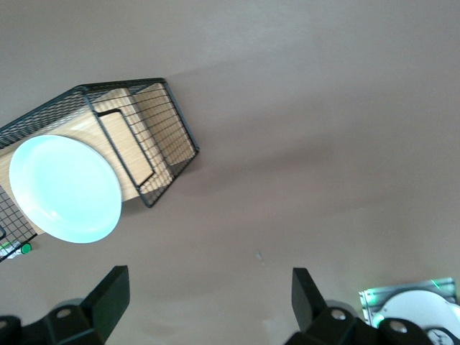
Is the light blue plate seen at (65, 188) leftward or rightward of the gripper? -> Left
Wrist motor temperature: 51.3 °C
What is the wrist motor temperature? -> 51.3 °C
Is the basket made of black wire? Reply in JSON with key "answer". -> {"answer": "yes"}
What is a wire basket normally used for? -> It is used for holding and storing items.
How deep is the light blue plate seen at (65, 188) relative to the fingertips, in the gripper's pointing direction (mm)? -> 291 mm
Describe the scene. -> A black wire basket with a light wooden base sits on a plain grey-beige surface, with a pale blue round plate or dish overlapping it. Two black gripper fingers reach in from the bottom edge. At the lower right is a partly visible white and silver object with green glints.
